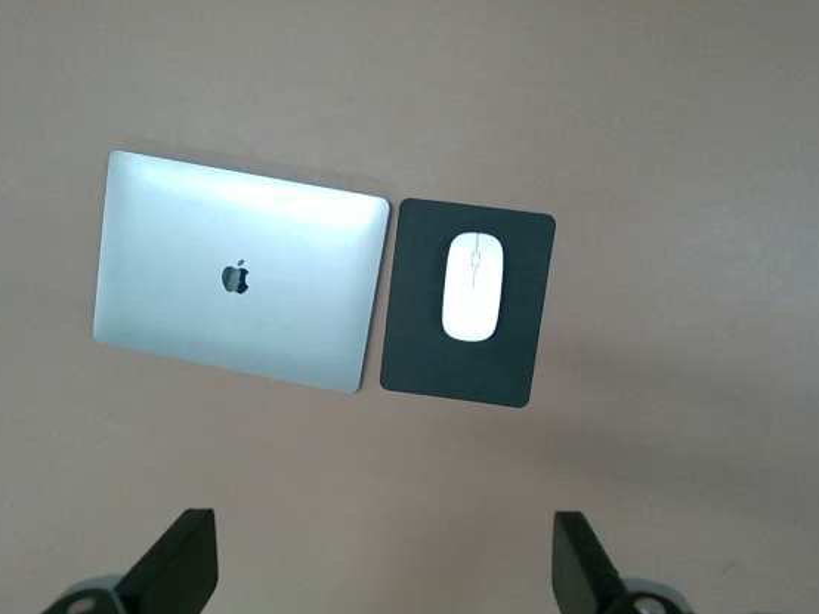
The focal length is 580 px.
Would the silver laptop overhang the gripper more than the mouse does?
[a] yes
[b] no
a
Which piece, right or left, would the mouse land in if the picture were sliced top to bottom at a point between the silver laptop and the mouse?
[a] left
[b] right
b
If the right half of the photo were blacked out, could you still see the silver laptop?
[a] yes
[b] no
a
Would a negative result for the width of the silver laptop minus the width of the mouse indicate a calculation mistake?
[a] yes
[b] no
a
